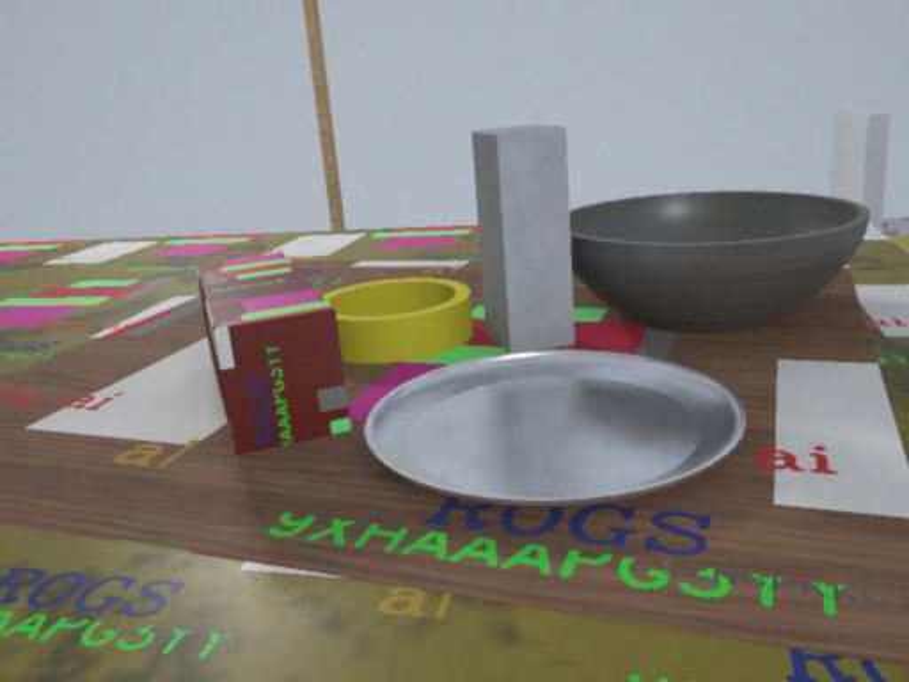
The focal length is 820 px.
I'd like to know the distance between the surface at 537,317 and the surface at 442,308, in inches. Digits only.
2
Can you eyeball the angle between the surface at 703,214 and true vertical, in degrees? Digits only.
21
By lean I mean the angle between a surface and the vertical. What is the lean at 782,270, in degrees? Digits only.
24
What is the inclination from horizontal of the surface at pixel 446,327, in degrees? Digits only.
90
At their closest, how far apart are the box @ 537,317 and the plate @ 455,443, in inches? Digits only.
1
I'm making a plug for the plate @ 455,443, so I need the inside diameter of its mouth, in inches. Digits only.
6
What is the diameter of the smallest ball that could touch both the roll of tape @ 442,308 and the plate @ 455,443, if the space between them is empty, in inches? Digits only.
2
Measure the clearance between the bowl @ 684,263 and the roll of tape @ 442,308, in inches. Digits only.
2
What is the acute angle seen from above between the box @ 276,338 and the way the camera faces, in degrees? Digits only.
18
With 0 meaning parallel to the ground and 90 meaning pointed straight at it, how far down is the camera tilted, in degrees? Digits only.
18
